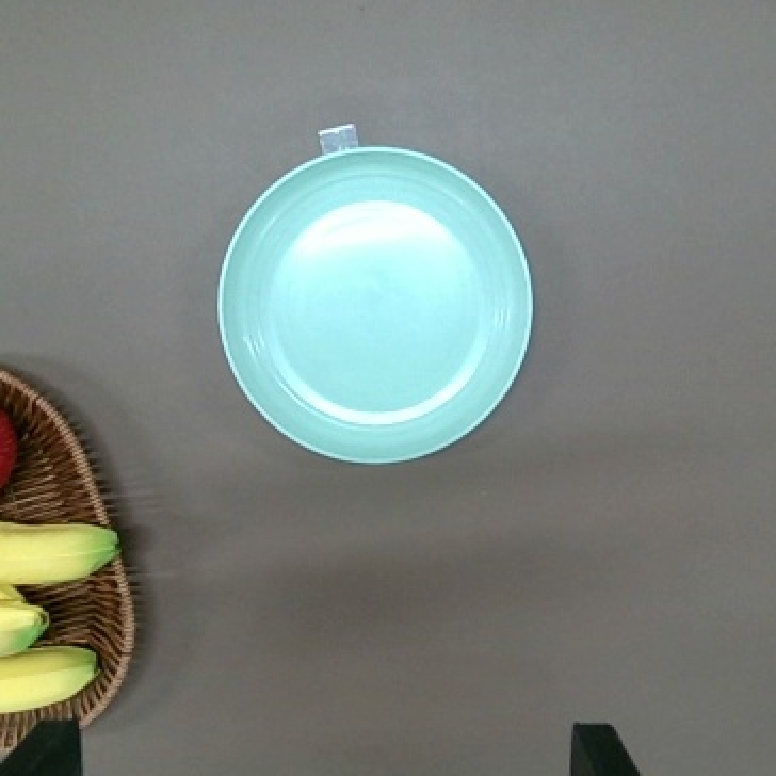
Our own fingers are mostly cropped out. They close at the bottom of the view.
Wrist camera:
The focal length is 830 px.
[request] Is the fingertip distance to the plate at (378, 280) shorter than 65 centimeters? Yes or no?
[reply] yes
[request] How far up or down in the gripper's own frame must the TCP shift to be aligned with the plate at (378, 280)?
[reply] up 12.4 centimeters
